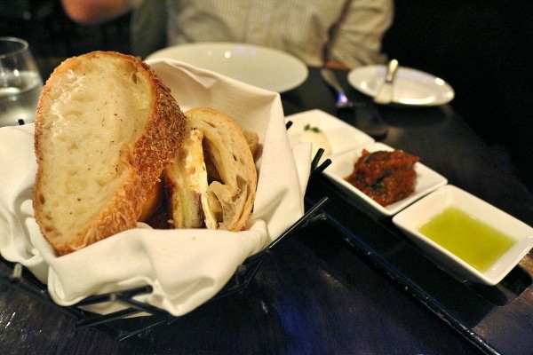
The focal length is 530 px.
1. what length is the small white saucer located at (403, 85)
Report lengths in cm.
14.7cm
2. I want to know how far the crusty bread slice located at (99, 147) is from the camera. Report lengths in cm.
38.8cm
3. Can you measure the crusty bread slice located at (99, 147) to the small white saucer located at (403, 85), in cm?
47.9cm
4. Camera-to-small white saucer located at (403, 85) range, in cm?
73.6cm
